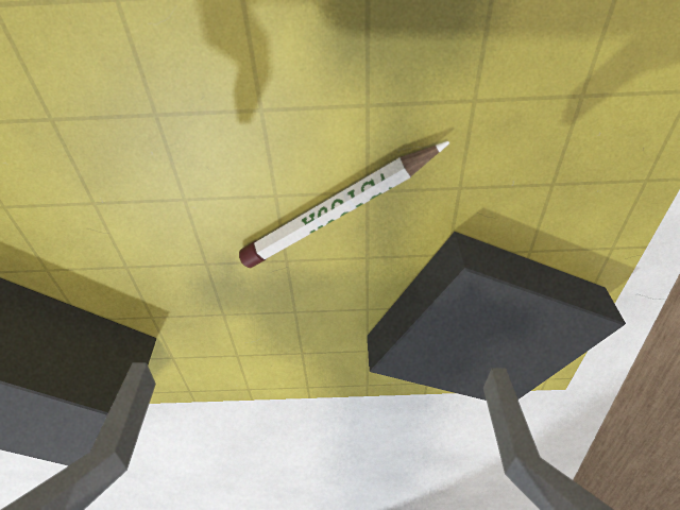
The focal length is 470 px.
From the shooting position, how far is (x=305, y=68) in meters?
0.150

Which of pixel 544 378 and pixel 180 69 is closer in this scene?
pixel 180 69

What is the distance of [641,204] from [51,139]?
228 millimetres

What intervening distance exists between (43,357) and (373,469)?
264 mm

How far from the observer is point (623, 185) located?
0.184 m

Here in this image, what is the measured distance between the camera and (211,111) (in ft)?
0.525

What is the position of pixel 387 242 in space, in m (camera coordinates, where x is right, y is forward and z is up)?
(0.021, 0.204, 0.005)

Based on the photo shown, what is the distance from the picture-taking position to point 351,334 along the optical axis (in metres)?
0.249

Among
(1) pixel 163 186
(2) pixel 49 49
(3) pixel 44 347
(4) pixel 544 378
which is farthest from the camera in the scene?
(4) pixel 544 378

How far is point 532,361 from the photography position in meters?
0.228

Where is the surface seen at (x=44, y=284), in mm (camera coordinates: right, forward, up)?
(-138, 219, -14)

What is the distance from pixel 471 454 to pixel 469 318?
8.07 inches

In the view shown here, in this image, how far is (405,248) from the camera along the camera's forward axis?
0.206 m

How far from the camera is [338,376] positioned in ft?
0.912

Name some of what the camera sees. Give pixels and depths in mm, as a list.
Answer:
- box [489,321]: 205 mm
- pencil [338,205]: 178 mm

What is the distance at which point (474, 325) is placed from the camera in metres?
0.207

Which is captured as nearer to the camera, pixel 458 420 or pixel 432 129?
pixel 432 129

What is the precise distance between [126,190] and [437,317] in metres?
0.137
